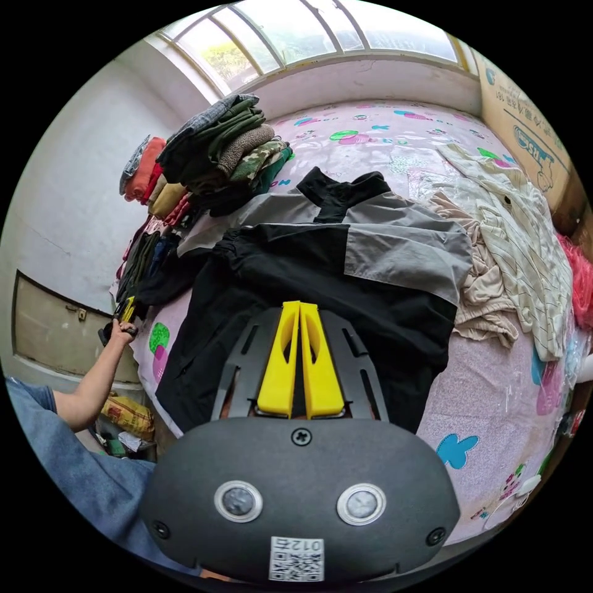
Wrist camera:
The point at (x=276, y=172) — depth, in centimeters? Maybe 67.9 cm.
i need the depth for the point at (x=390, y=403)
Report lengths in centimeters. Around 25.8 cm.
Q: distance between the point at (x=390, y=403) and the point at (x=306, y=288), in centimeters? My estimate is 28.9 cm.
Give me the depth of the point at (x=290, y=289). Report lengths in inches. 15.3 in, roughly.
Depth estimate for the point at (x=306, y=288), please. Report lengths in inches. 14.8 in, roughly.
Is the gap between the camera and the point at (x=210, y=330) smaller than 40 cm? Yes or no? No
